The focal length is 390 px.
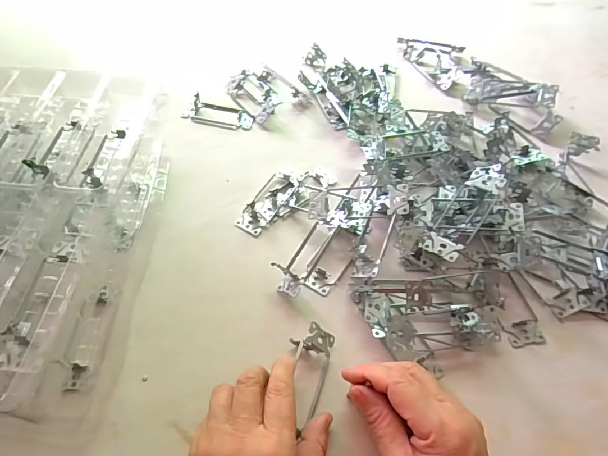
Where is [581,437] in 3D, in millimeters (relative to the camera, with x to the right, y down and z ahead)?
(228, 174, 351)

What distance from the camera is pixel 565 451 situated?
0.345 meters

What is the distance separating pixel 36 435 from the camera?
30.5 cm

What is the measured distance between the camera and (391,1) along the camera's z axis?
0.787m

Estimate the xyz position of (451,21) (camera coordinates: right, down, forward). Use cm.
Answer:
(26.8, -38.1, 75.3)

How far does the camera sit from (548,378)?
378 mm

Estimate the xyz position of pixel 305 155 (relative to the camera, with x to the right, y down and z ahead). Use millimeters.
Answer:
(0, -97, 523)

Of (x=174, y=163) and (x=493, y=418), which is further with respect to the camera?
(x=174, y=163)

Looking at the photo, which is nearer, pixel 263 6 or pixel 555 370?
pixel 555 370

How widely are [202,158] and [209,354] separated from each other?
0.255 m

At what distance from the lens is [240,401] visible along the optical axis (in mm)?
289

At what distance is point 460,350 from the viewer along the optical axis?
38.7 cm

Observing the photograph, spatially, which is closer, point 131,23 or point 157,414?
point 157,414

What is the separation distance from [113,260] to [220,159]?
18.8 cm

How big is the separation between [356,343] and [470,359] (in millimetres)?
106

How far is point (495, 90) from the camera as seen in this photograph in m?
0.584

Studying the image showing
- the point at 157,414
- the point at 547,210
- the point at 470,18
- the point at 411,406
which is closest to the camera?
the point at 411,406

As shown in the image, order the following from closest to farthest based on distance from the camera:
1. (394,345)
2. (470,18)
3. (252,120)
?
(394,345), (252,120), (470,18)

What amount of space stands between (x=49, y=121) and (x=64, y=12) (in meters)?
0.536

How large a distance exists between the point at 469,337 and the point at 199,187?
0.336 m

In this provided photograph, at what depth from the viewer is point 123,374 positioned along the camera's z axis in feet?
1.130

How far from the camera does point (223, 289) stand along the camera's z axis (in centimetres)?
40.8

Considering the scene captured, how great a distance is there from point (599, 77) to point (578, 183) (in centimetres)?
24.8
